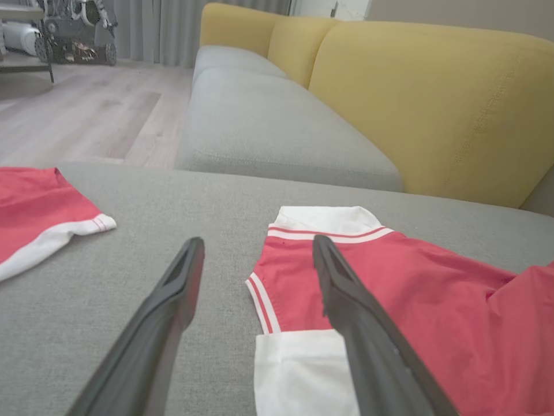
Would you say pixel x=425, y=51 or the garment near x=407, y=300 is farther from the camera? Pixel x=425, y=51 sits farther back.
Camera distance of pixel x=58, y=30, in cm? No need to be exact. Roughly 241 cm from the viewpoint.
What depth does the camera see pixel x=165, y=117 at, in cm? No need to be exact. About 176 cm.
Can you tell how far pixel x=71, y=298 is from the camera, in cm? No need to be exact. Looks like 21 cm.
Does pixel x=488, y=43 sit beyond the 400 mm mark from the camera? Yes.
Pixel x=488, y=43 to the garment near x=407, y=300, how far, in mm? Straight line: 688 mm.
